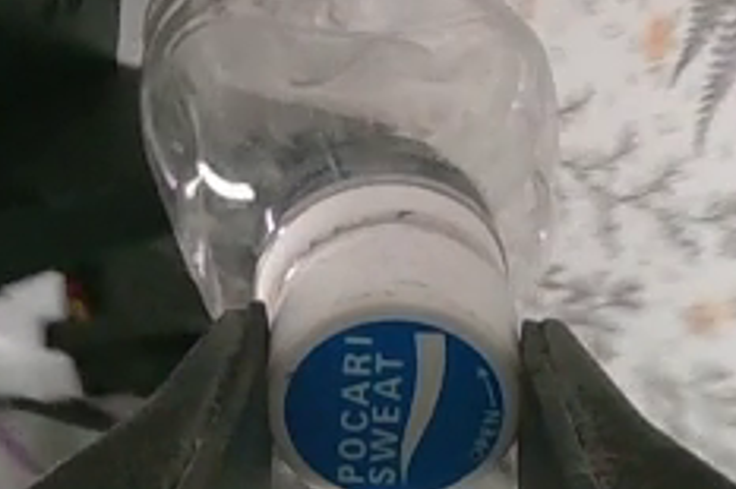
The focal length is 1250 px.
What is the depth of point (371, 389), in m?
0.11
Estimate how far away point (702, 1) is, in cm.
40.9
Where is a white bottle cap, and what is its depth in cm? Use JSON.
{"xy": [386, 291], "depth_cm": 13.4}
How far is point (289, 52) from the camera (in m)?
0.18
